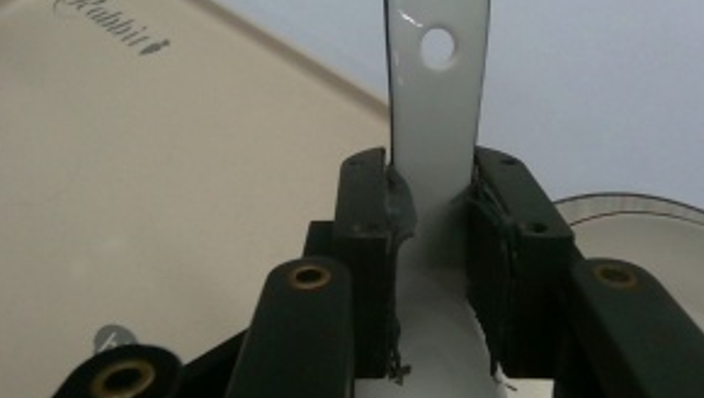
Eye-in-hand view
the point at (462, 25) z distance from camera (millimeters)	84
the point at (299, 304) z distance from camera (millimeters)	67
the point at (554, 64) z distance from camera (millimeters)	313
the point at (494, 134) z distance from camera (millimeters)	294
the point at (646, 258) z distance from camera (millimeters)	196
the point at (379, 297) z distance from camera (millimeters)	78
